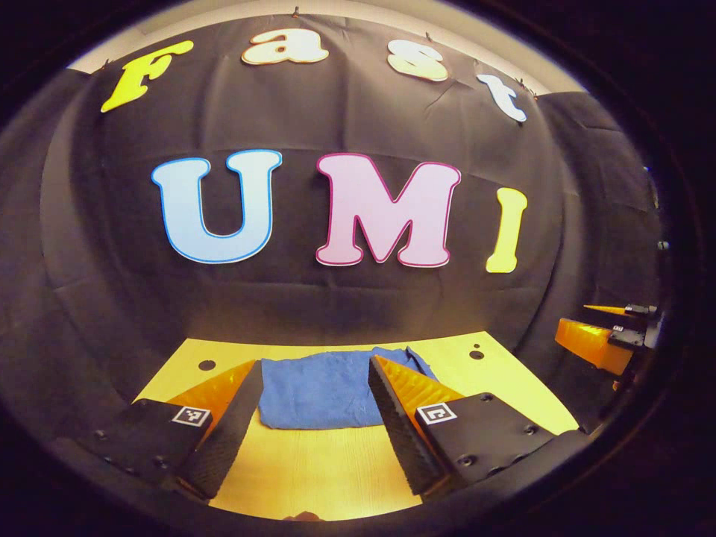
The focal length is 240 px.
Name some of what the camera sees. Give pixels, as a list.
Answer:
- blue garment (321, 388)
- worktop (313, 477)

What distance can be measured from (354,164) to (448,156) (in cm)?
25.6

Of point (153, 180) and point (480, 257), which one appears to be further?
point (480, 257)

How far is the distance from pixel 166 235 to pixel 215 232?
0.149m

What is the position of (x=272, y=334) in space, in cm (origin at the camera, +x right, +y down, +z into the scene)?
(-24.6, 22.3, 64.5)

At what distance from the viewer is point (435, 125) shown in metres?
0.481

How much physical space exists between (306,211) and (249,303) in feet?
1.051

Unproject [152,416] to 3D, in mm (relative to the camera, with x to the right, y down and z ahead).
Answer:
(-72, 64, 46)

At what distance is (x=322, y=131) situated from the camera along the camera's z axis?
440mm

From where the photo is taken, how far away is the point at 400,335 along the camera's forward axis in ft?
2.431

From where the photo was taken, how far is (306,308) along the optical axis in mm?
628

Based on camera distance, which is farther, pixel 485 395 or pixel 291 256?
pixel 291 256

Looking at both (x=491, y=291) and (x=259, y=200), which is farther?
(x=491, y=291)

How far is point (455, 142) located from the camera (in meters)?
0.509

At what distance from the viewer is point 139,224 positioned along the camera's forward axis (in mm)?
421

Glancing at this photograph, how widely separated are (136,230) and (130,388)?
74.4cm

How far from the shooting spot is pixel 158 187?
39.7 centimetres

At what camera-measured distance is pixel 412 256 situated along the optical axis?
0.615m
